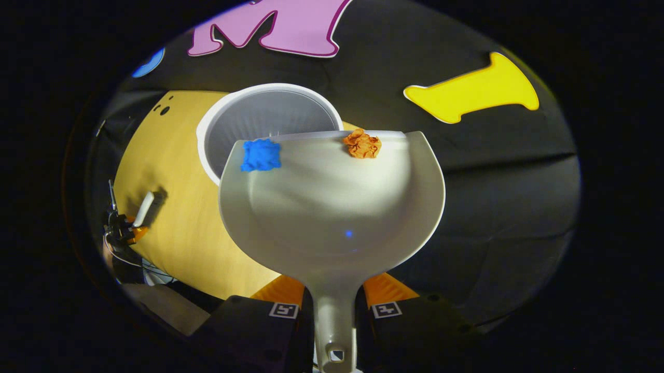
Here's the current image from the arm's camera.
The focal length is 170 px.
The true width of the orange wad at pixel (362, 143) is 1.5 inches.
